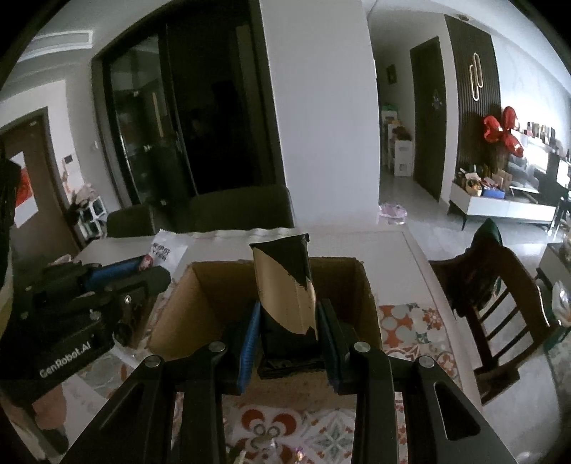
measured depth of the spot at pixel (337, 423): 21.5 centimetres.
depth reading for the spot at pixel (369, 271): 45.2 centimetres.
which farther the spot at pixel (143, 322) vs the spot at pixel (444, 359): The spot at pixel (444, 359).
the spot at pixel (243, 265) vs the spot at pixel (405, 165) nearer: The spot at pixel (243, 265).
